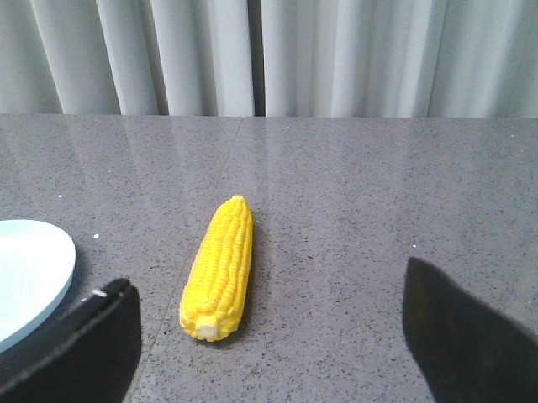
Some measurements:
The plate @ x=38, y=252: nearer than 30 inches to the end effector's fingertips? Write 1 for yes and 0 for no. 1
How far forward along the approach axis does the corn @ x=212, y=304 sit relative to the gripper's fingertips? 6.3 inches.
Please say if the corn @ x=212, y=304 is on the left or right of the tool. Left.
